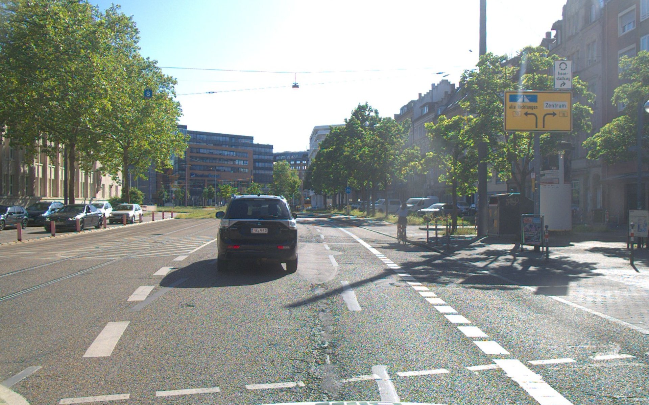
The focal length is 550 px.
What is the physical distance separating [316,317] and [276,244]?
147 inches

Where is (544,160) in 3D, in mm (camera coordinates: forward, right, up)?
(25092, 9856, 1719)

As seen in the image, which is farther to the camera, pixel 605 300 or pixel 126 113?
pixel 126 113

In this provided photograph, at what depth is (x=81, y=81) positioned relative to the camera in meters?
31.1

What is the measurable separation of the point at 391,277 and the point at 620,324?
5.19 meters

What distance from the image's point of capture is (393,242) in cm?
2308

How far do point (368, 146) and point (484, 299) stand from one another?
39.8 metres

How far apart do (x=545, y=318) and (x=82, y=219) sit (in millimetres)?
28507

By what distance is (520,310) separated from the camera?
7.96 meters

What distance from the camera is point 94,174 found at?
3070 inches

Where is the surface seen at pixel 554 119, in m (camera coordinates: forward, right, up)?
(17.49, 7.21, 2.43)

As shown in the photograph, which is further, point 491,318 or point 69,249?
point 69,249

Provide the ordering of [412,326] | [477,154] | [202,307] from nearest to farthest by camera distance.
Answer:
[412,326] → [202,307] → [477,154]

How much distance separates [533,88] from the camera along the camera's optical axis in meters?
20.7

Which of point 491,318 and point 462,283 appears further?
point 462,283

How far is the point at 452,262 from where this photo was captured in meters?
15.4

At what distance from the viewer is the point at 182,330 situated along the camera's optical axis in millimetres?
6680

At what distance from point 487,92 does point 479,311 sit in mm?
14404

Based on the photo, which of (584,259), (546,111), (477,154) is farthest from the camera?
(477,154)

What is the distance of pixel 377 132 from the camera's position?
48.8m

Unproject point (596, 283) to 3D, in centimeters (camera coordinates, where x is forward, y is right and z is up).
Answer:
(1095, 535, -162)

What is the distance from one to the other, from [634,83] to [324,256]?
52.0ft

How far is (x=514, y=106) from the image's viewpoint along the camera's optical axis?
1748 centimetres
